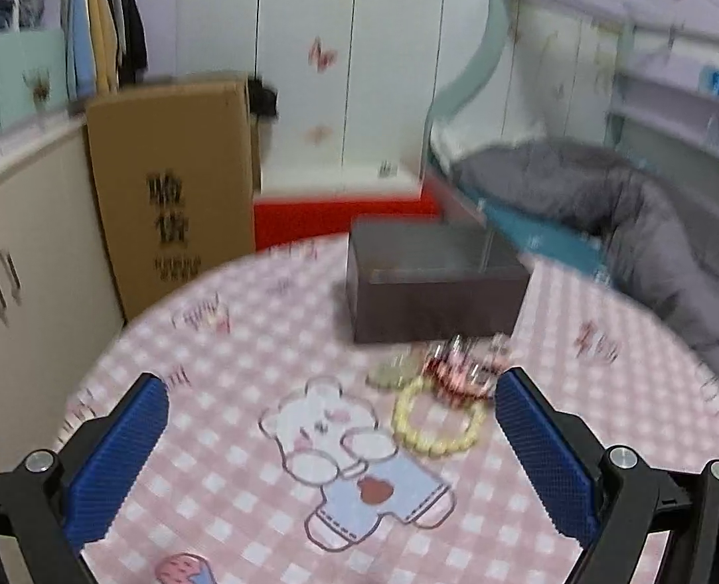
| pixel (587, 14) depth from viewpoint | 150.4 cm. |
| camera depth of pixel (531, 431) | 9.2 cm. |
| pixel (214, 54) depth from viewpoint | 139.1 cm. |
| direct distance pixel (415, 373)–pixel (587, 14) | 221.4 cm. |
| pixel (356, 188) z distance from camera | 154.9 cm. |
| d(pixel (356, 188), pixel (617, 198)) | 95.6 cm. |
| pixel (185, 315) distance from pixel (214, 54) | 150.1 cm. |
